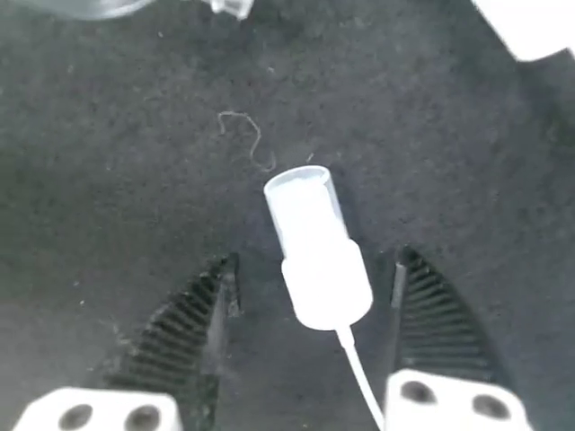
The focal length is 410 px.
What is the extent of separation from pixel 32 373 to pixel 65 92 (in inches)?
3.82

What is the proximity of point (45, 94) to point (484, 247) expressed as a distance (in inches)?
4.91

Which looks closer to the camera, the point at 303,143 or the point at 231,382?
the point at 303,143

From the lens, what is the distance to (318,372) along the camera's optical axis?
141 mm

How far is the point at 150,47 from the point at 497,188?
0.317ft

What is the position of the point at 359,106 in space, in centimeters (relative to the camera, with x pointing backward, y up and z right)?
(-10.4, 2.6, 2.0)

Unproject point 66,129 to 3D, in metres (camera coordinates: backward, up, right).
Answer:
(-0.103, 0.020, -0.054)

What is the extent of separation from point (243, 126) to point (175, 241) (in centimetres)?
4.0

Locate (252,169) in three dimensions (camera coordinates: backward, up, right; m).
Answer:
(-0.109, 0.011, -0.008)

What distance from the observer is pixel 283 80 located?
0.10 metres

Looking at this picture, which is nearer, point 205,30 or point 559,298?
point 205,30

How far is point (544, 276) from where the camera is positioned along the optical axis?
0.416 feet

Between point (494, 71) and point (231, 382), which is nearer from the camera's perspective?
point (494, 71)

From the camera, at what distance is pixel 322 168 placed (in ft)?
0.35

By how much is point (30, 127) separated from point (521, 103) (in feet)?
0.40

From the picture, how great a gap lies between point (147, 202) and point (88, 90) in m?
0.03

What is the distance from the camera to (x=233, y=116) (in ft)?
0.34

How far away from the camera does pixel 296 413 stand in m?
0.15

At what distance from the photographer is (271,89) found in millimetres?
101

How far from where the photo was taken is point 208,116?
0.340ft

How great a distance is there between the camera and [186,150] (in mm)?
107
